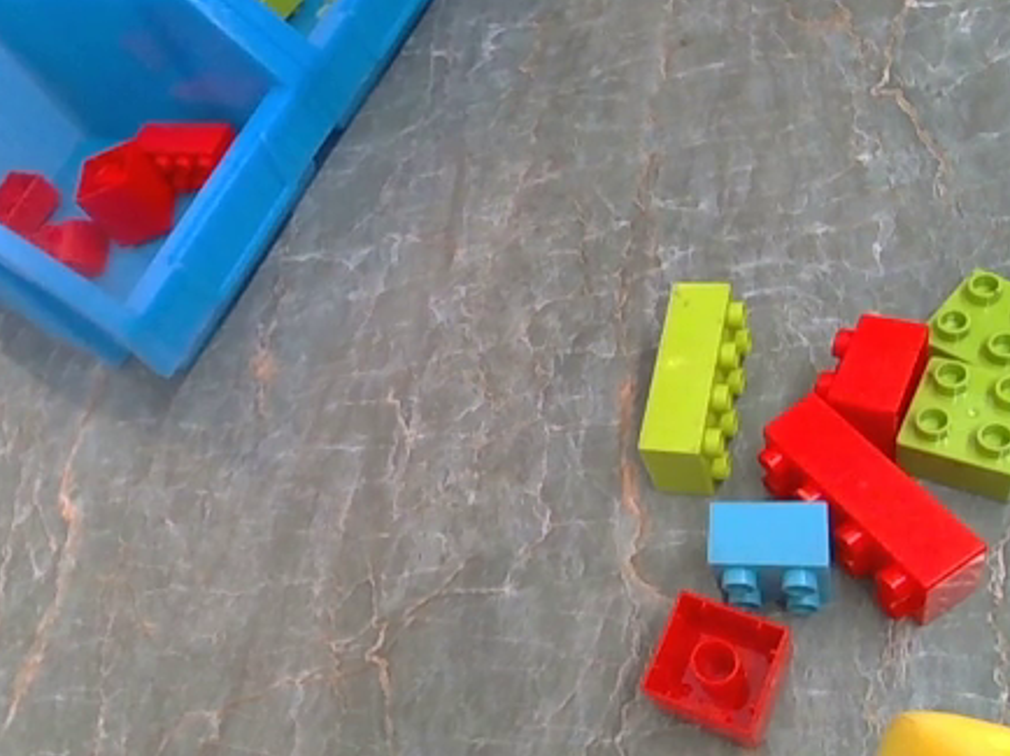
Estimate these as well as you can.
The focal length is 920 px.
1. Turn the image a quarter turn counterclockwise. Which of the red lego at 720,666 or the blue lego at 766,545 would then be further left?
the blue lego
2. If the image is covered over from the top downward, is the red lego at 720,666 hidden before the blue lego at 766,545?
no
